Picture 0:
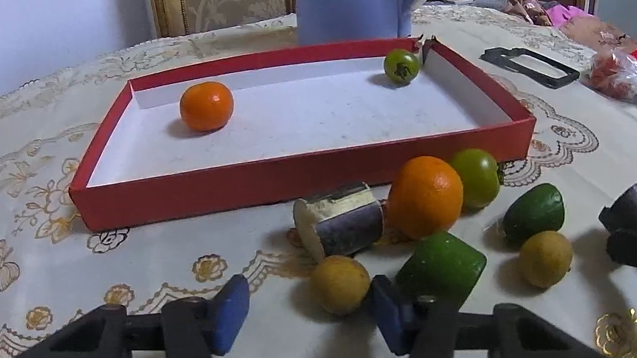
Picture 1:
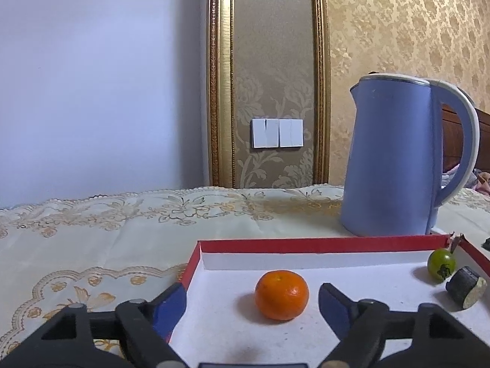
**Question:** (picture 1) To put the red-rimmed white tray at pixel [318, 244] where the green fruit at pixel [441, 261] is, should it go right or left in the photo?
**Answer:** right

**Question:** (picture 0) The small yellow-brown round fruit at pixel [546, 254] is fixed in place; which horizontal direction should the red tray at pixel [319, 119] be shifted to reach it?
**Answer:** right

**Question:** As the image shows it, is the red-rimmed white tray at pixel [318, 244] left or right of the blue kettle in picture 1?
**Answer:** left

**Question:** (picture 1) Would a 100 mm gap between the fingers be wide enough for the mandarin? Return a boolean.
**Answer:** true

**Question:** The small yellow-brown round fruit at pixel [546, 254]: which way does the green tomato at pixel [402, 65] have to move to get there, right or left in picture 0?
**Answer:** right

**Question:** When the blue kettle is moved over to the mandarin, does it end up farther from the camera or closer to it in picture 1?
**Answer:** closer

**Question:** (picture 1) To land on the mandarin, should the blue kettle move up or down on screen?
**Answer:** down

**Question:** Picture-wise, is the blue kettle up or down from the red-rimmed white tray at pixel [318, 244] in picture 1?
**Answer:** up

